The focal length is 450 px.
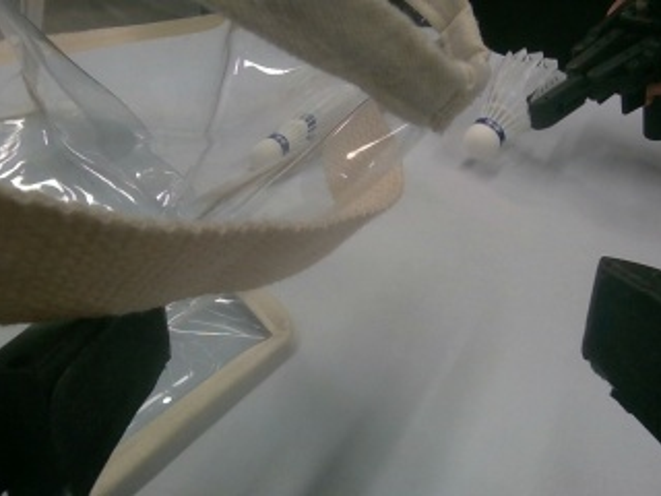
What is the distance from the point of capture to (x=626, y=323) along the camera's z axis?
3.01 inches

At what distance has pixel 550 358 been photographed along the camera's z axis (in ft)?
0.676

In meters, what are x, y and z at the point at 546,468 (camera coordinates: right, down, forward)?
(0.080, 0.082, 0.165)

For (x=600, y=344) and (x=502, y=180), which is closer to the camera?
(x=600, y=344)

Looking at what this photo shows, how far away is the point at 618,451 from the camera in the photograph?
6.90 inches

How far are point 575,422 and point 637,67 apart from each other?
0.800 ft

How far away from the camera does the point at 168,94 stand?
0.352 m

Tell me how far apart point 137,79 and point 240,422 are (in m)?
0.311

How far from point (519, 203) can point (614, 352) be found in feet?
0.796

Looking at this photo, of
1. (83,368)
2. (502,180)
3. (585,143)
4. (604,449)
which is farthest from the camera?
(585,143)

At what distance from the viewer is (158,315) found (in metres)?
0.081

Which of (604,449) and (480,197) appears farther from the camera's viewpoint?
(480,197)

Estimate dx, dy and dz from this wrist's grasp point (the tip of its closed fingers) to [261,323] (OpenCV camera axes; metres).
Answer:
(-0.040, 0.025, 0.077)

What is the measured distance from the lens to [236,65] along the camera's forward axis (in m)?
0.417

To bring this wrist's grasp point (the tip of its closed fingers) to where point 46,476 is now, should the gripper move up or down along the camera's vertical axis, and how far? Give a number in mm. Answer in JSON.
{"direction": "down", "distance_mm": 24}

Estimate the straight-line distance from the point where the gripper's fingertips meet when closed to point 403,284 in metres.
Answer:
0.119

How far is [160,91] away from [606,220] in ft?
1.129

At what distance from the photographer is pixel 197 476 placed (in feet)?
0.474

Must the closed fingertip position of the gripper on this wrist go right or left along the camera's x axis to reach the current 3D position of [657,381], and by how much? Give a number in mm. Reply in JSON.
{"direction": "right", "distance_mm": 43}

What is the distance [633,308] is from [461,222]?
0.676 feet

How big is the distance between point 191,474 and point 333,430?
0.166ft

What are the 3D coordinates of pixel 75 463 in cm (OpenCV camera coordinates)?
(-3.6, 3.0, 6.2)

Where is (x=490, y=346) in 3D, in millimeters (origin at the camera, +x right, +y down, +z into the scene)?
(74, 45, 206)

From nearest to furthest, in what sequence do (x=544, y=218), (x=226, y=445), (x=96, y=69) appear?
(x=226, y=445), (x=544, y=218), (x=96, y=69)

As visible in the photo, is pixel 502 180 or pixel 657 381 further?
pixel 502 180

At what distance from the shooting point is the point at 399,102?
0.066 metres

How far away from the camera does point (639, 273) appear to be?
0.077m
